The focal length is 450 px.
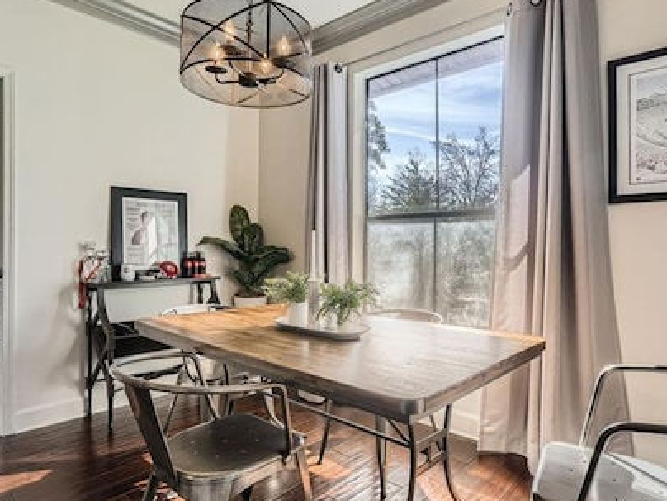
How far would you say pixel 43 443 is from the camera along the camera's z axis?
9.19 feet

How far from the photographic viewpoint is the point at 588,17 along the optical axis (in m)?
2.19

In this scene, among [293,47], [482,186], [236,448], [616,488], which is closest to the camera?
[616,488]

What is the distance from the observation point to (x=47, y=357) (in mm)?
3126

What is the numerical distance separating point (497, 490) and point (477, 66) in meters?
2.49

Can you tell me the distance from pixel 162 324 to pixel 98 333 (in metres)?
1.26

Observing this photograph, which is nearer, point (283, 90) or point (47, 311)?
point (283, 90)

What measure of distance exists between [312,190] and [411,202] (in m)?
0.81

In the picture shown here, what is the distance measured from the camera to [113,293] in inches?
135

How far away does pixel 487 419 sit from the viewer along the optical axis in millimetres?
2526

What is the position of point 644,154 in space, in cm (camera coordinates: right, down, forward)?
(151, -47, 206)

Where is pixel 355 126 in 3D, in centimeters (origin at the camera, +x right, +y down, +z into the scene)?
(19, -99, 351)

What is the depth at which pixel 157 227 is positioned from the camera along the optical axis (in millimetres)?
3601

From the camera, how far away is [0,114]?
9.66ft

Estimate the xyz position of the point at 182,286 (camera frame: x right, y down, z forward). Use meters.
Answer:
(-1.22, 0.29, 3.77)

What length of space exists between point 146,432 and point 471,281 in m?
2.10

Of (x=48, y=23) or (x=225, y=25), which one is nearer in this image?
(x=225, y=25)

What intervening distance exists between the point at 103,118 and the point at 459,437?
3271 mm

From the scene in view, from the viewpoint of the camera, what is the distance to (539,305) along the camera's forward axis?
2.29m

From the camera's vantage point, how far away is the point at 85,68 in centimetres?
321

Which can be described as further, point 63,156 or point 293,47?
point 63,156

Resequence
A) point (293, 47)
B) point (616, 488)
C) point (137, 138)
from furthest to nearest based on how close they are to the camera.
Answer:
point (137, 138)
point (293, 47)
point (616, 488)

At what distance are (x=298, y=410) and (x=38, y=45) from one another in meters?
3.01
